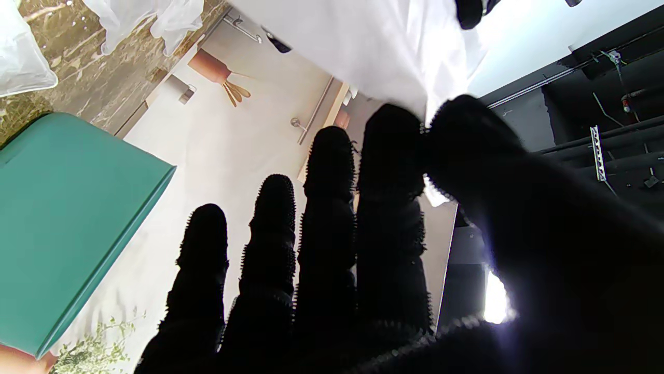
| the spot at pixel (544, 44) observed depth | 2.32 m |
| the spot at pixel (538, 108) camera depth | 2.65 m |
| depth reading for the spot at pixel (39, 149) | 0.30 m |
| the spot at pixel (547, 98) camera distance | 2.64 m |
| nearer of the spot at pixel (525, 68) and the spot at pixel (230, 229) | The spot at pixel (230, 229) |
